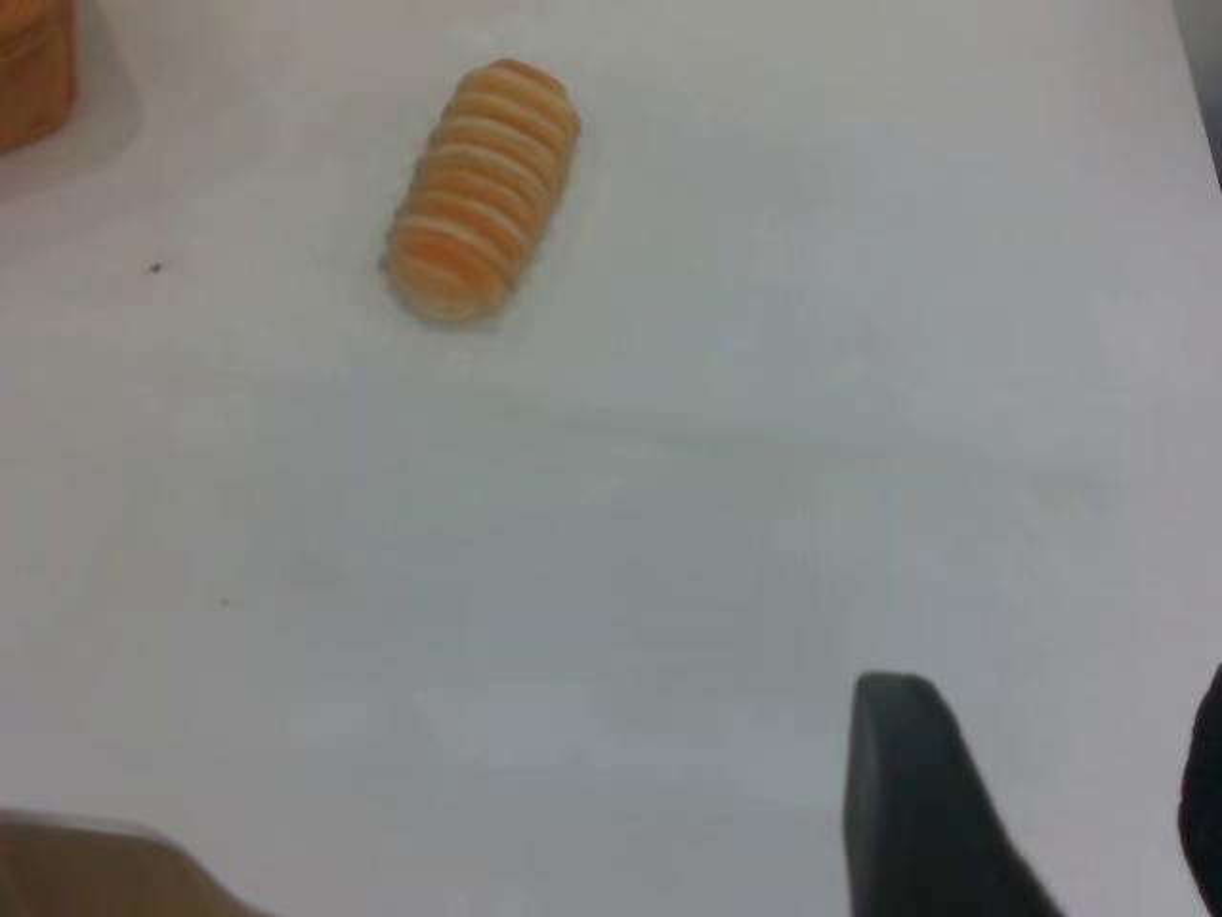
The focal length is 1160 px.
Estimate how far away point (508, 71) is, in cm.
55.5
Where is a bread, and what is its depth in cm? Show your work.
Location: (472, 218)
Endpoints: (418, 163), (546, 223)
Size in pixels = √((546 - 418)² + (223 - 163)²) = 141 px
Physical size ≈ 6.2 cm
Distance = focal length × physical size / size in pixels = 1160 × 6.2 / 141 = 51.0 cm
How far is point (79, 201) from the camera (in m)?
0.547
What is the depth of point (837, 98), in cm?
61.7
